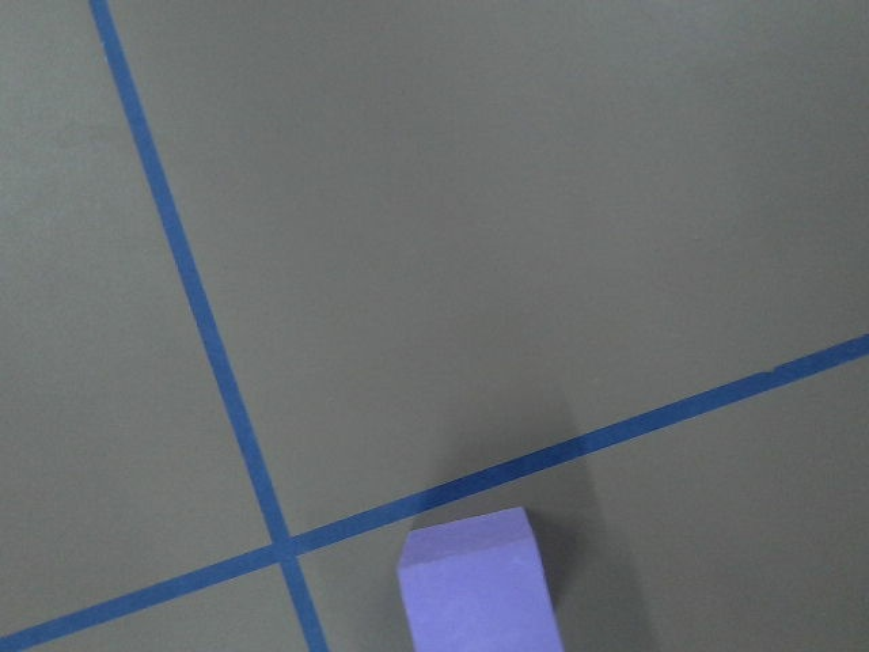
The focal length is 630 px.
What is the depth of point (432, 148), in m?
0.339
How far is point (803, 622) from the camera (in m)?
0.319
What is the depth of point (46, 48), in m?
0.351
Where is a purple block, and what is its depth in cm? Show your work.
Position in the image: (475, 594)
Edges: (406, 609), (543, 578)
Apparent size = √((543 − 406)² + (609 − 578)²) = 140 px
True size ≈ 5.9 cm
Depth = focal length × true size / apparent size = 630 × 5.9 / 140 = 26.6 cm
